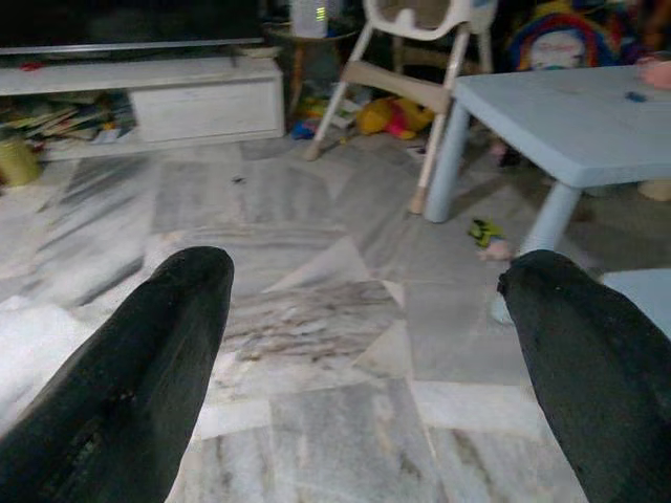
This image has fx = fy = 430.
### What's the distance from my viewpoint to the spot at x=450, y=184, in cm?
Looks like 129.4 cm.

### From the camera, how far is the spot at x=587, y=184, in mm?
That's 817 mm.

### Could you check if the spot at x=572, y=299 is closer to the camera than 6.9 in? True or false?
true

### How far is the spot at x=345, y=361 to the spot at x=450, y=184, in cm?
Roughly 63.5 cm in a straight line.

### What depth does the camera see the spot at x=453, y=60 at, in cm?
Roughly 132.5 cm.

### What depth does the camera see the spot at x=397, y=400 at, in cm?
Its depth is about 91.2 cm.

